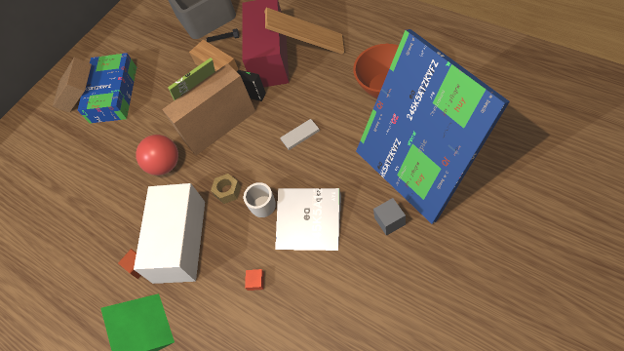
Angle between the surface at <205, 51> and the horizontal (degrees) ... 0°
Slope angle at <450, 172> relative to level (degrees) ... 60°
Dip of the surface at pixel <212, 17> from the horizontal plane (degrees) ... 90°
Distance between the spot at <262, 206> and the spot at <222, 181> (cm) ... 10 cm
